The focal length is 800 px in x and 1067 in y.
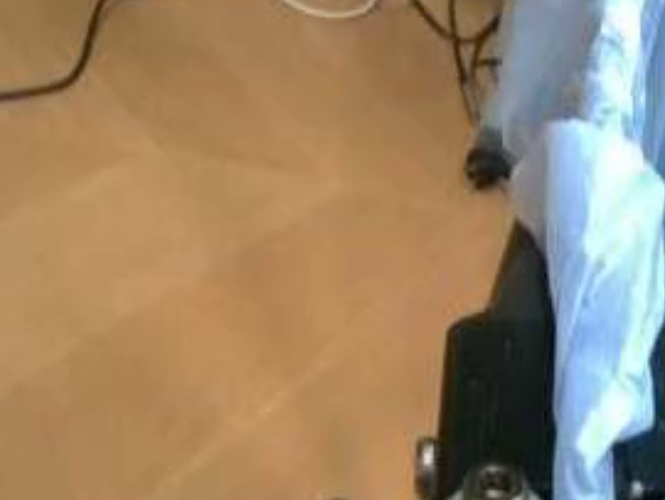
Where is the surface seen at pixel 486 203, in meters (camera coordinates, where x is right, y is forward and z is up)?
(0.182, 0.916, 0.041)

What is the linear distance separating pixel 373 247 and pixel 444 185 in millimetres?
124

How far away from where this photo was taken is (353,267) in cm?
83.1

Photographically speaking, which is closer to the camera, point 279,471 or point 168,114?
point 279,471

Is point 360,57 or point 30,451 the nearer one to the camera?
point 30,451

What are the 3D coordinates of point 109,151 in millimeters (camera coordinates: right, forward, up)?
(-220, 885, 75)

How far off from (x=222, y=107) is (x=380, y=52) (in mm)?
227

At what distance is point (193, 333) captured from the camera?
0.76 meters

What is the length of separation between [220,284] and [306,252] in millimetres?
91

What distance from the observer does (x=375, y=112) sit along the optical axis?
98.3 cm

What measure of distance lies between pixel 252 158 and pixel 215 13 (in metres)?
0.21

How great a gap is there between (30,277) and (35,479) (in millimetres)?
164

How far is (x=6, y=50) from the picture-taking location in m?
0.96

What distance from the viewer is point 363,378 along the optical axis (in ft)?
2.47

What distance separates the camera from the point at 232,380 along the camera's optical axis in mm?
736

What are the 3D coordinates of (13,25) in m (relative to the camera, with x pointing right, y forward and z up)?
(-0.342, 0.980, 0.185)

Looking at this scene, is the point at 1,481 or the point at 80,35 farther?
the point at 80,35

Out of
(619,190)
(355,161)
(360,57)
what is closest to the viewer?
(619,190)

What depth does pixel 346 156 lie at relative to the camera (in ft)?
3.05

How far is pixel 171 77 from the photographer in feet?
3.17

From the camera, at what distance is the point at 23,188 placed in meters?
0.84

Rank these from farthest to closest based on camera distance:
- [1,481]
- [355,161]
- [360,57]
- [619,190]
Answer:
[360,57] > [355,161] > [1,481] > [619,190]

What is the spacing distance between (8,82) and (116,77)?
4.11 inches
